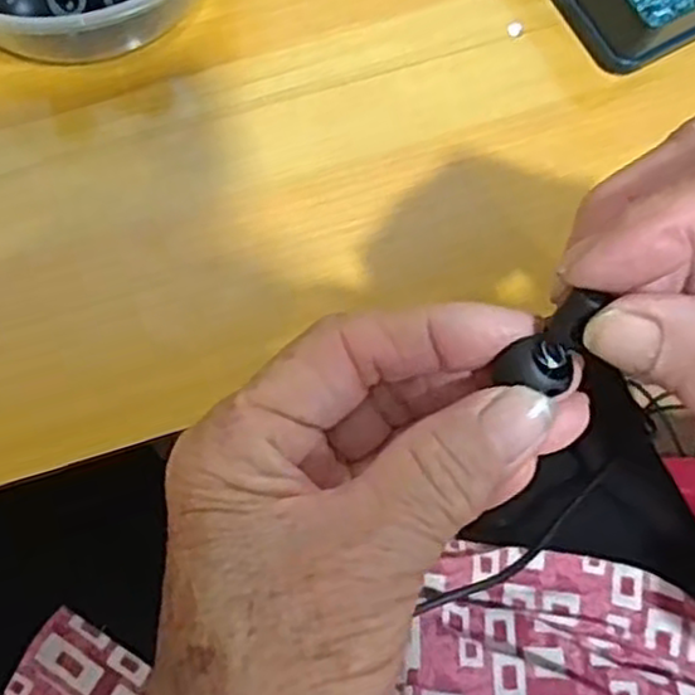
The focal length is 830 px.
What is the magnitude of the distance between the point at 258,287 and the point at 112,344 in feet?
0.181

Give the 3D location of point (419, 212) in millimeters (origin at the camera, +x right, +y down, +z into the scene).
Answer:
(26, -50, 307)

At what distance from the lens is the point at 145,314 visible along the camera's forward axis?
11.43 inches

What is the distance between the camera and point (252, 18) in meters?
0.313

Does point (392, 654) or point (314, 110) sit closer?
point (392, 654)

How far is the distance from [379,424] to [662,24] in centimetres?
19.7

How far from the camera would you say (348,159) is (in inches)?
12.12

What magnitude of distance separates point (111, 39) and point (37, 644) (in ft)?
0.796

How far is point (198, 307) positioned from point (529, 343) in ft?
0.442

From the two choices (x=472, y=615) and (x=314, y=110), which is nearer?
(x=314, y=110)

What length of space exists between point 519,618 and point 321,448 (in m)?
0.172

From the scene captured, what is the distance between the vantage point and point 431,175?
30.8 cm

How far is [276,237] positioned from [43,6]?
0.369 ft

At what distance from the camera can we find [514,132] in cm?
31.5

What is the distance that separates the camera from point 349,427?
0.690 feet

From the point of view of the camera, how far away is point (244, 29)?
312mm

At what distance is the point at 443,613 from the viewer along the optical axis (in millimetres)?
339

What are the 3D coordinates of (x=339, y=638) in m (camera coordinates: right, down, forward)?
(-0.002, 0.057, 0.169)

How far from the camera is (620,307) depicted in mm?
179

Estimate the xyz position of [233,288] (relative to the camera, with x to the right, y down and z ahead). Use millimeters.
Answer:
(-41, -21, 293)

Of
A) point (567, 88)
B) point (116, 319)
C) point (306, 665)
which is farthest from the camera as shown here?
point (567, 88)

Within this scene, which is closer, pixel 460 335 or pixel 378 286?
pixel 460 335

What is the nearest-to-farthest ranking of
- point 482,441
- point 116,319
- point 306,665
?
point 306,665 < point 482,441 < point 116,319
